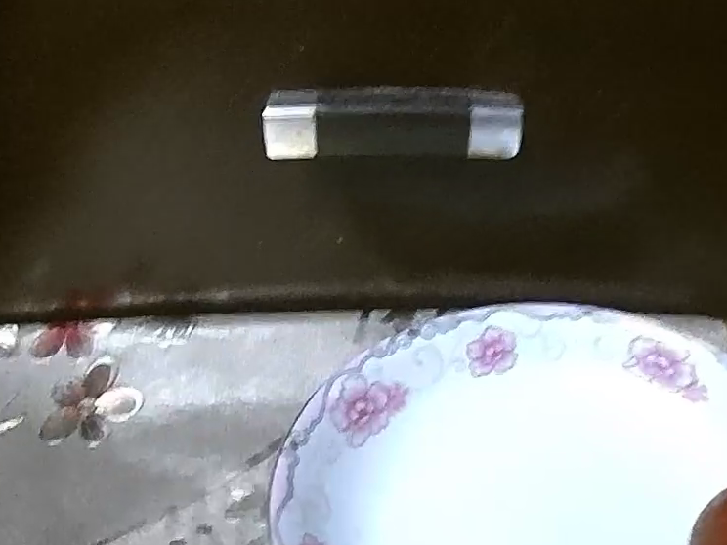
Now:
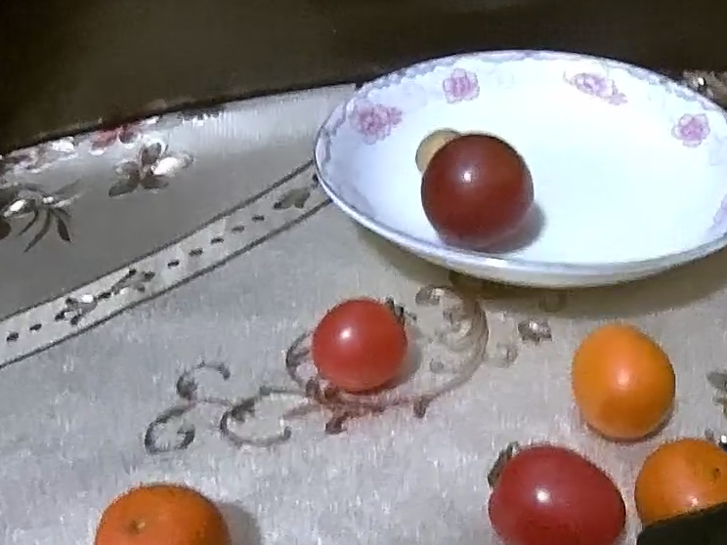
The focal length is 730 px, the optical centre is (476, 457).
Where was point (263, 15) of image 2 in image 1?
[248, 207]
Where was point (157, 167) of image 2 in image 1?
[102, 404]
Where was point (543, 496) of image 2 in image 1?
out of view
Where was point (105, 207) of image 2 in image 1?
[32, 455]
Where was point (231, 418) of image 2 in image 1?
out of view
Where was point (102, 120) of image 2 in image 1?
[54, 307]
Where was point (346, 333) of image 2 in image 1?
out of view
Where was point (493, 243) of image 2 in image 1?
out of view
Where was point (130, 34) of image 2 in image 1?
[84, 212]
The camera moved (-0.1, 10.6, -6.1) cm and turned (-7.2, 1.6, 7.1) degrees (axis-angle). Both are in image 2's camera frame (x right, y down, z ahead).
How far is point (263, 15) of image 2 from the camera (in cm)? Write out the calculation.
Match in image 1: (248, 207)
Lens distortion: too large to triangulate
Depth by eye ≈ 30.5 cm
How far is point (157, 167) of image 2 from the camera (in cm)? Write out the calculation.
Match in image 1: (102, 404)
Lens distortion: too large to triangulate
Depth by eye ≈ 30.7 cm
